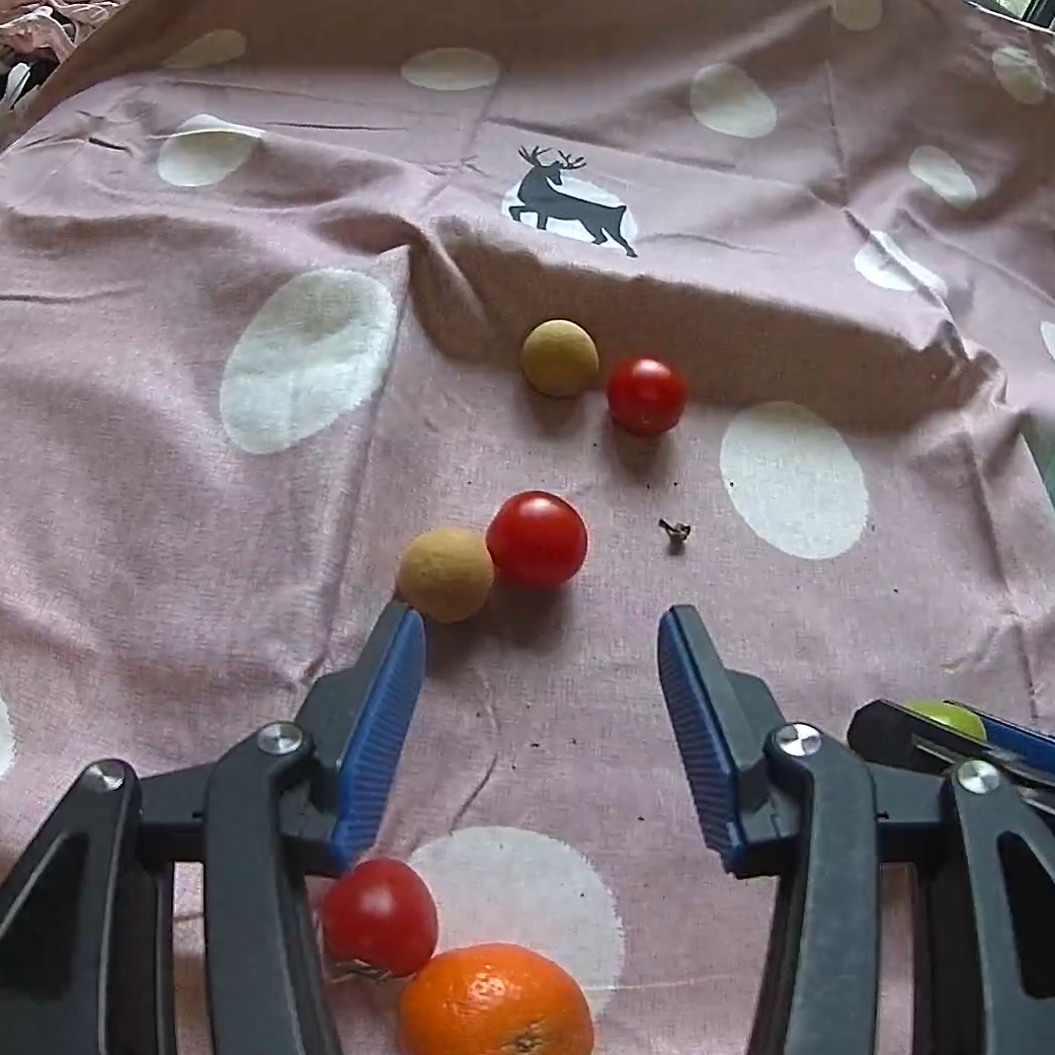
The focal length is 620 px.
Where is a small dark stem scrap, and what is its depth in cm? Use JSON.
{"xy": [674, 531], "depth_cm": 20.0}
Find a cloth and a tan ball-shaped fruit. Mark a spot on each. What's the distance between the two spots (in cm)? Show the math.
Cloth: at (144, 462), depth ~ 16.9 cm
Tan ball-shaped fruit: at (447, 573), depth ~ 15.8 cm
Difference in the image plane ~ 10.8 cm
Depth difference = 16.9 - 15.8 = 1.1 cm
Distance = sqrt(difference in the image plane**2 + depth difference**2) = sqrt(10.8**2 + 1.1**2) = 10.9 cm
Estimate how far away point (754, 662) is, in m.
0.18
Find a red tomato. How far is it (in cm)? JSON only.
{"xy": [538, 539], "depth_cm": 16.9}
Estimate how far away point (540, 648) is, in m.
0.17
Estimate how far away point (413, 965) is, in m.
0.10
